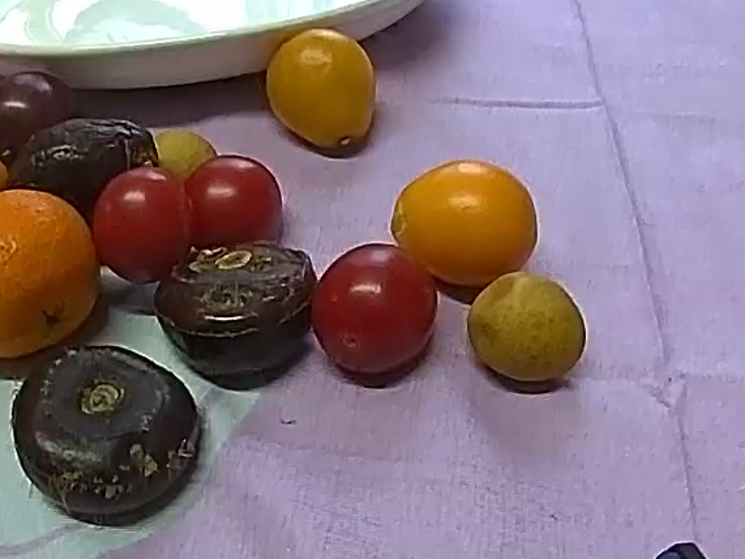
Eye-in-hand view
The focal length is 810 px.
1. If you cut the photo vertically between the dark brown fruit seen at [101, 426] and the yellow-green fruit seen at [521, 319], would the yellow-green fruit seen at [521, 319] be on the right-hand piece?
yes
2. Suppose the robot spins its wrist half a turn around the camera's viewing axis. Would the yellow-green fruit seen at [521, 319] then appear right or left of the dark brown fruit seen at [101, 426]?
left
